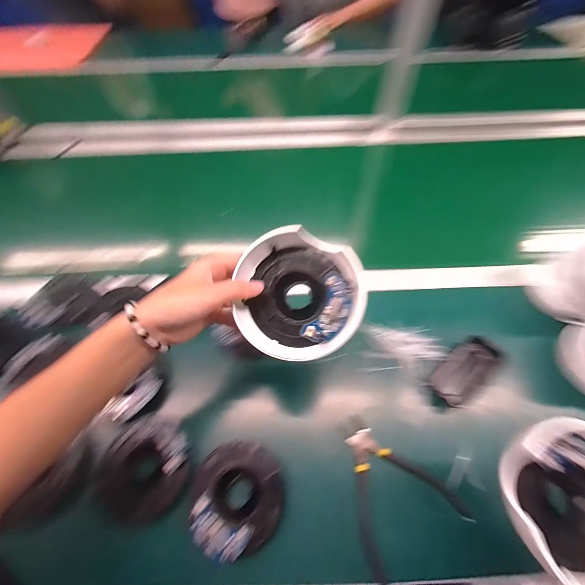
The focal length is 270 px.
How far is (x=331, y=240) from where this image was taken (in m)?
1.044

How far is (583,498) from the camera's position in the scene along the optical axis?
0.734 ft

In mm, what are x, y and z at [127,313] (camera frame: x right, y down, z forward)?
(-128, 16, 208)

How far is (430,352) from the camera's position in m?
0.391

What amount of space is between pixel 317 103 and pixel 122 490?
1.667 metres

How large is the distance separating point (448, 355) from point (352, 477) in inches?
8.32

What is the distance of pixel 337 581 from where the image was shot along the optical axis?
10.79 inches

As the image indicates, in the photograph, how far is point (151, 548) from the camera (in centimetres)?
29.3

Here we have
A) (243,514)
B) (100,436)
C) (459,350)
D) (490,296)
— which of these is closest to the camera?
(243,514)

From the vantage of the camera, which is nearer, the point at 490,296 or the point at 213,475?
the point at 213,475

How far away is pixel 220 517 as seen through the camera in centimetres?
28.0

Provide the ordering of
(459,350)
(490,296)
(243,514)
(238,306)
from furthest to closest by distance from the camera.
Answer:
1. (490,296)
2. (459,350)
3. (243,514)
4. (238,306)

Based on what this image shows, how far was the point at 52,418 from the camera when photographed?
0.206 m

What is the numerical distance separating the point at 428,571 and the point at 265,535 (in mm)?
172

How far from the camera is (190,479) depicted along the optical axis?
12.16 inches

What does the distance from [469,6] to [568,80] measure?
0.608 metres

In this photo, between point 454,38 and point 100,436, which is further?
point 454,38

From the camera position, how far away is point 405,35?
555 millimetres

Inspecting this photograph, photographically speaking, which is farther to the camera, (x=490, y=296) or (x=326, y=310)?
(x=490, y=296)

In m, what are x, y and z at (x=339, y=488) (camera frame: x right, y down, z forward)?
(0.054, 0.228, 0.310)

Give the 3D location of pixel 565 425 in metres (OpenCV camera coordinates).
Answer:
(0.215, 0.104, 0.210)

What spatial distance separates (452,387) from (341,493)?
0.199 meters

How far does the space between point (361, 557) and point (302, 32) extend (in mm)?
1518
